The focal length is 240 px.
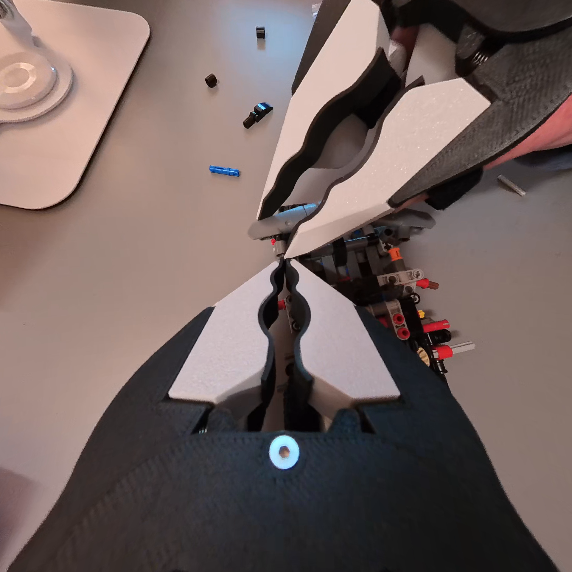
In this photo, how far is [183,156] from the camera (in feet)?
0.669

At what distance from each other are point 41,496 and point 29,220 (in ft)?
0.623

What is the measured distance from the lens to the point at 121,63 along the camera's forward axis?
0.739 ft

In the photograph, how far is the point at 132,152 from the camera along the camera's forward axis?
0.672 feet

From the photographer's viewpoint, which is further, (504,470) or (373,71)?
(504,470)

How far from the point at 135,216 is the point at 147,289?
6.2cm

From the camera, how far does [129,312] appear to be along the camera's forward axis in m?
0.170

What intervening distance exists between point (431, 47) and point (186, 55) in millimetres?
245

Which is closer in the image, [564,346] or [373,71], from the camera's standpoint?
[373,71]

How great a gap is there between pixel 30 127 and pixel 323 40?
25.9 cm

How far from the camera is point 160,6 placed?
0.250m

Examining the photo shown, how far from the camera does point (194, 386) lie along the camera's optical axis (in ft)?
0.217

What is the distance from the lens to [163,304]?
172mm

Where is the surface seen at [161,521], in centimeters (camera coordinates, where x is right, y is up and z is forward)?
(-2.1, -4.0, 4.1)

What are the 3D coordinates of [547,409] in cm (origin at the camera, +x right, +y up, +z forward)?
(16.9, -8.0, 15.5)

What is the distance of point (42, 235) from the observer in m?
0.185

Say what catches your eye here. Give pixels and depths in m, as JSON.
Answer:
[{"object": "grey axle", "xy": [510, 184], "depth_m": 0.192}, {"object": "small grey connector", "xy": [280, 247], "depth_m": 0.147}, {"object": "blue pin", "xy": [224, 171], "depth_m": 0.195}, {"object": "lego model", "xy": [393, 278], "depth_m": 0.151}]

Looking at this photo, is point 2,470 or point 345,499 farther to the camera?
point 2,470
